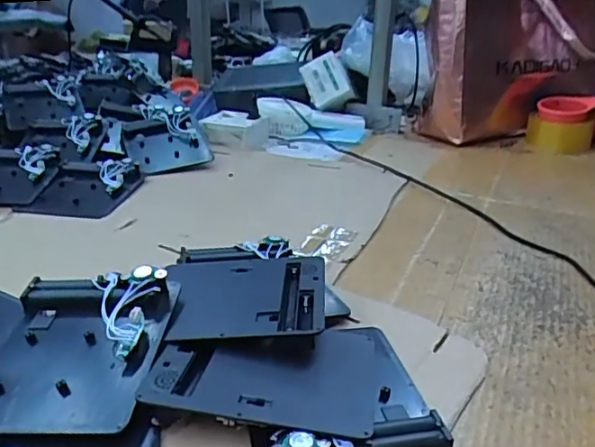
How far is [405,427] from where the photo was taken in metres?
0.321

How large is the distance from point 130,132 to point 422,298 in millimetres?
563

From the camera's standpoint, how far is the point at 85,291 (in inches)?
15.93

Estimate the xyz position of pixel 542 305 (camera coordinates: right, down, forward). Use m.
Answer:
(0.209, 0.070, 0.481)

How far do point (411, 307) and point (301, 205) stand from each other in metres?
0.379

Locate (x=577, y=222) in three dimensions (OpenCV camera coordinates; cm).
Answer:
(32.5, -0.2, 65.3)

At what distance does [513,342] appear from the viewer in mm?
432

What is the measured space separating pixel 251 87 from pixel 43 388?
2.825ft

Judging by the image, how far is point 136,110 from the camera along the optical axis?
94.3 centimetres

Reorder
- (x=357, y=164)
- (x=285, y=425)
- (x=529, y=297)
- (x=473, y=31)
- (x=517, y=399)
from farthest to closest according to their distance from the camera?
1. (x=473, y=31)
2. (x=357, y=164)
3. (x=529, y=297)
4. (x=517, y=399)
5. (x=285, y=425)

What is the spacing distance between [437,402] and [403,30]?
1.033m

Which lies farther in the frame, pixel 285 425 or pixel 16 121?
pixel 16 121

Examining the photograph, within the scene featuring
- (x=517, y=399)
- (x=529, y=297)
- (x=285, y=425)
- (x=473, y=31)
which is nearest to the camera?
(x=285, y=425)

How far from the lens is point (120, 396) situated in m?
0.330

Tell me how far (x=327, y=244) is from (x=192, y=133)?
1.225ft

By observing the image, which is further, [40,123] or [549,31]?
[549,31]

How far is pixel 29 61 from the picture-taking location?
191.5 centimetres

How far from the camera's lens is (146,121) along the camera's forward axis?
89.7 centimetres

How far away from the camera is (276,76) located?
114.5cm

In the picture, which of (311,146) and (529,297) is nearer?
(529,297)

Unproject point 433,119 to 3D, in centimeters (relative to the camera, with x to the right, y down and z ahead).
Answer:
(22.9, -17.5, 95.0)

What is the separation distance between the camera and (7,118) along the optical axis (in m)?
0.893

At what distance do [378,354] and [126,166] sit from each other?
0.472 meters
